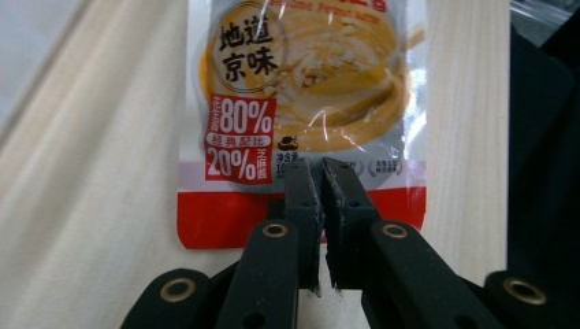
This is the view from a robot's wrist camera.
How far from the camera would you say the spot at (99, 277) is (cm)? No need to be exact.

around 10 centimetres

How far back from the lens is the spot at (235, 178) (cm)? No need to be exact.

around 11 centimetres

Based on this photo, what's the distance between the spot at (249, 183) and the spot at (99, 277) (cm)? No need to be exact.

around 6 centimetres

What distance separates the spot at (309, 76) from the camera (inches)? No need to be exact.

around 4 inches

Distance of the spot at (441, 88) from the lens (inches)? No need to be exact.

around 6 inches

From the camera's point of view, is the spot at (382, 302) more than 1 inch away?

yes

